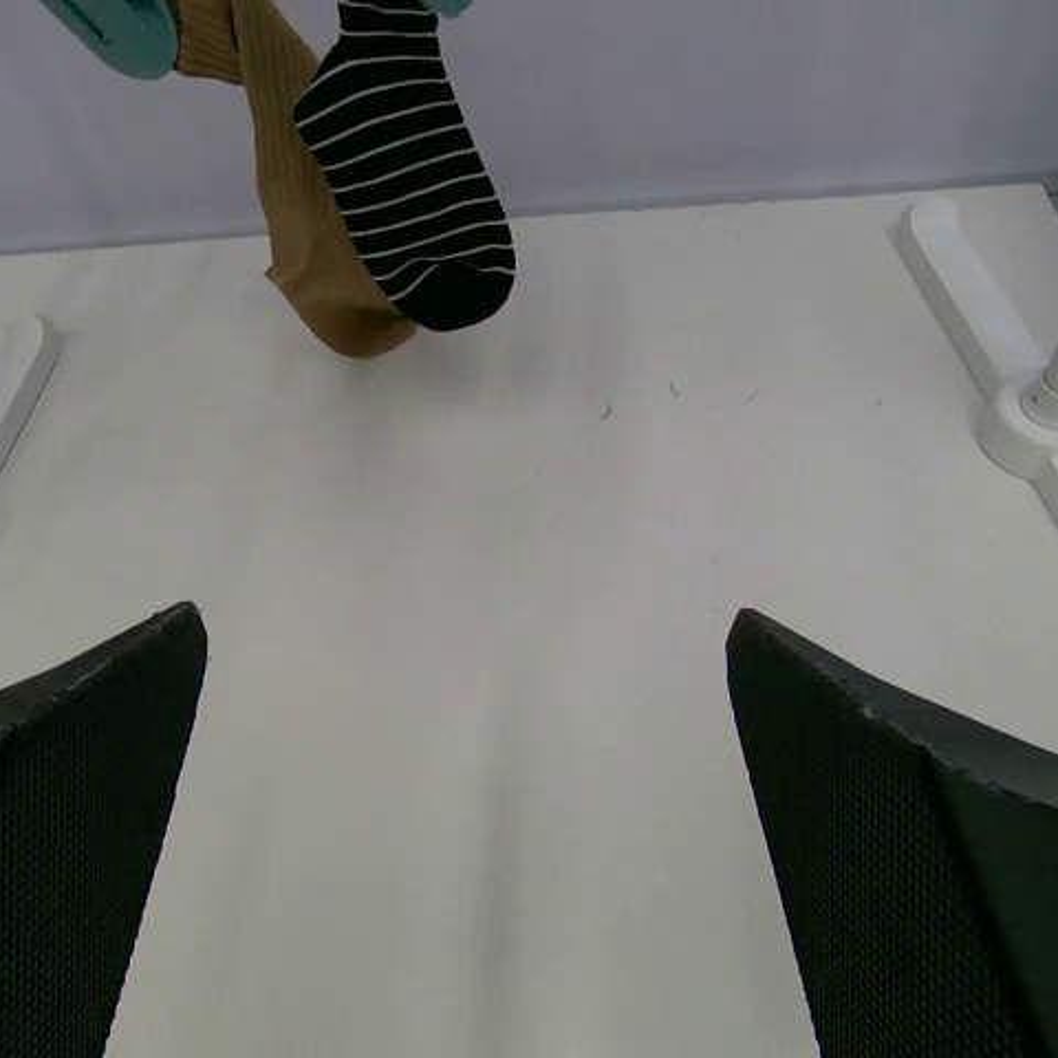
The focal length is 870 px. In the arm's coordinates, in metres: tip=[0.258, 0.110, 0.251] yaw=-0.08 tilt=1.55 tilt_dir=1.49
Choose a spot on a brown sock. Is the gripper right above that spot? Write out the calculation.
Brown sock: pixel (316, 270)
Spot straight below the gripper: (573, 953)
Error right in the picture ≈ -0.106 m
Error up in the picture ≈ 0.310 m
Picture right, in the arm's axes = (cos(yaw), sin(yaw)) = (cos(-0.08), sin(-0.08)) = (0.997, -0.080)
Picture up, in the arm's axes = (-sin(yaw), cos(yaw)) = (0.080, 0.997)
Move = error right × picture right + error up × picture up = -0.106 × (0.997, -0.080) + 0.310 × (0.080, 0.997) = (-0.081, 0.318) m
Target = tip + move = (0.258, 0.110) + (-0.081, 0.318) = (0.177, 0.428) m
Length of the move = √((-0.081)² + 0.318²) = 0.328 m
Lined up (within 0.02 m)? 0.328 ≥ 0.02, so no
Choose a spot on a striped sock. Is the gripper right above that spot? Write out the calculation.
Striped sock: pixel (380, 122)
Spot straight below the gripper: (573, 953)
Error right in the picture ≈ -0.049 m
Error up in the picture ≈ 0.287 m
Picture right, in the arm's axes = (cos(yaw), sin(yaw)) = (cos(-0.08), sin(-0.08)) = (0.997, -0.080)
Picture up, in the arm's axes = (-sin(yaw), cos(yaw)) = (0.080, 0.997)
Move = error right × picture right + error up × picture up = -0.049 × (0.997, -0.080) + 0.287 × (0.080, 0.997) = (-0.026, 0.290) m
Target = tip + move = (0.258, 0.110) + (-0.026, 0.290) = (0.232, 0.400) m
Length of the move = √((-0.026)² + 0.290²) = 0.291 m
Lined up (within 0.02 m)? 0.291 ≥ 0.02, so no
